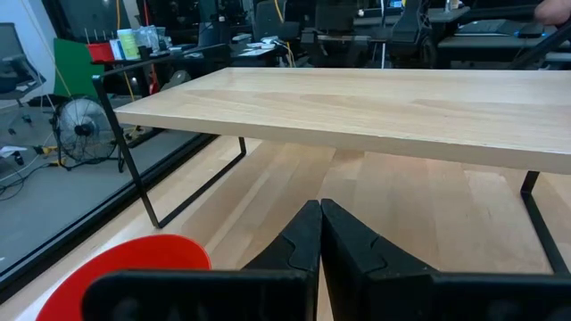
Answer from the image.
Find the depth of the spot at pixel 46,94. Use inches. Its depth is about 142.1 in.
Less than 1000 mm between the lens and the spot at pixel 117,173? No
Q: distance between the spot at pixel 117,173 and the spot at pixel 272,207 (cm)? The distance is about 248.1 cm.
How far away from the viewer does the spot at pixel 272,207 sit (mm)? Maybe 376 mm.
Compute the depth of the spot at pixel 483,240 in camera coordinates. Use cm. 29.7 cm.
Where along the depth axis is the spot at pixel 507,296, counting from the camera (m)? Somewhere near 0.034 m.
